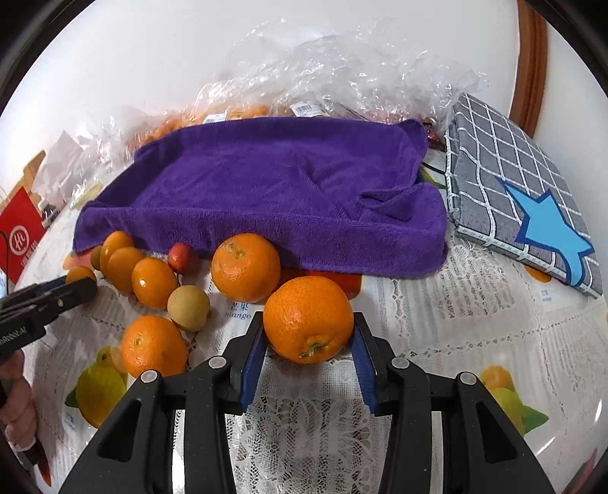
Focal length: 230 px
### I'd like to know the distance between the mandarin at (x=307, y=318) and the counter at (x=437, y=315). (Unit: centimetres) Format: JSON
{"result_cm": 8.8}

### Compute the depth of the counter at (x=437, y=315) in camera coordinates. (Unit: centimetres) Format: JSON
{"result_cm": 12.7}

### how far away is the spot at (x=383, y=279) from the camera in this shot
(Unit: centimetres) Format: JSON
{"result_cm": 14.8}

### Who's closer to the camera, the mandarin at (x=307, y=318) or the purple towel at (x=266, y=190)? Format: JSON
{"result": "mandarin"}

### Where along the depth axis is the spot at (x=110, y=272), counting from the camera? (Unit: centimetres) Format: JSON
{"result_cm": 12.7}

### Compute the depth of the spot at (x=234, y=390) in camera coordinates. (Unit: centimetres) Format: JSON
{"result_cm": 6.5}

